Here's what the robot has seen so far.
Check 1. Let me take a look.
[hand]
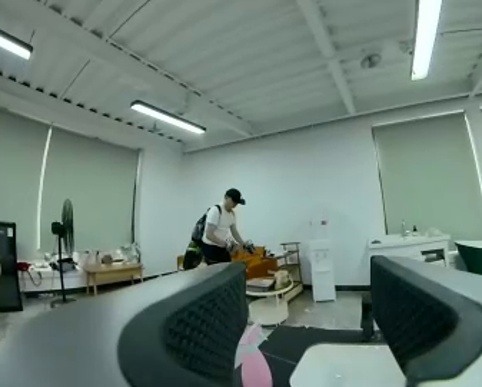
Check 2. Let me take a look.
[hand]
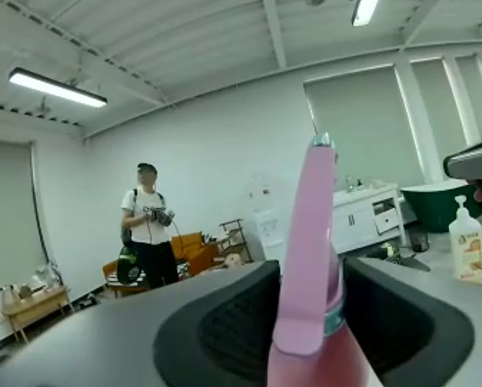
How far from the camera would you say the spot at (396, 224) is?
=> Roughly 7.1ft from the viewpoint.
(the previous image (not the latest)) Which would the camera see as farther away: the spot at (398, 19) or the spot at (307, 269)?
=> The more distant is the spot at (307, 269).
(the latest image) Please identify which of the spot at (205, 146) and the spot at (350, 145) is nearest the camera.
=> The closer one is the spot at (350, 145).
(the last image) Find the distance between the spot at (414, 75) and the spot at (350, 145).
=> Approximately 5.3ft.
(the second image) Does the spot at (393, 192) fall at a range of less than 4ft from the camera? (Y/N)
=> N.
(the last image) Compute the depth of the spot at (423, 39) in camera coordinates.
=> Around 6.3ft.
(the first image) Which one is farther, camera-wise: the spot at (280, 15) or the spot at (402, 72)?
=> Looks like the spot at (402, 72).
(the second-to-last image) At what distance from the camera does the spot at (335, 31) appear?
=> About 4.8ft.
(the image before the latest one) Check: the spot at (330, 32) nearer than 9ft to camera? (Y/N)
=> Y.
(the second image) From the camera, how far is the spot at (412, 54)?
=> I'd say 7.4ft.
